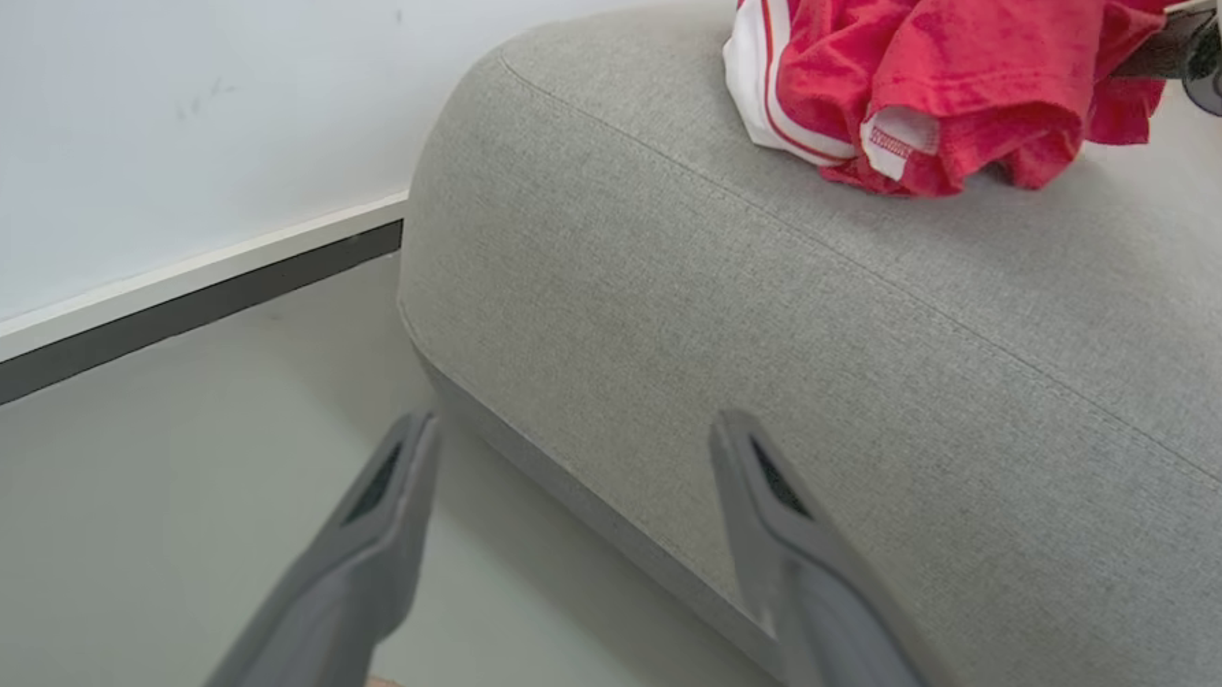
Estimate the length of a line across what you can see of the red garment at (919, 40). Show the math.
Physical size ≈ 21.5 cm
Edge pixels: (740, 4), (1161, 90)
Size in the image = √((1161 − 740)² + (90 − 4)²) = 430 px
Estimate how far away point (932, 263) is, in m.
0.320
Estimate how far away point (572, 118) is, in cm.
38.3
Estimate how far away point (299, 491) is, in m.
0.524
